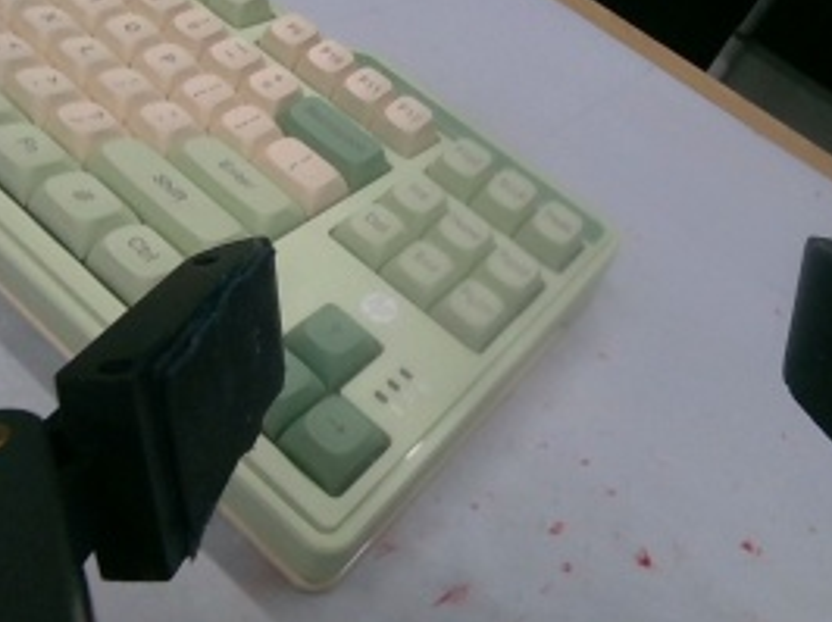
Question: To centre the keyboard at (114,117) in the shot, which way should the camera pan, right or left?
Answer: Left.

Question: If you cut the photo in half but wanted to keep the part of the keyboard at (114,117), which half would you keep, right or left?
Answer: Left.

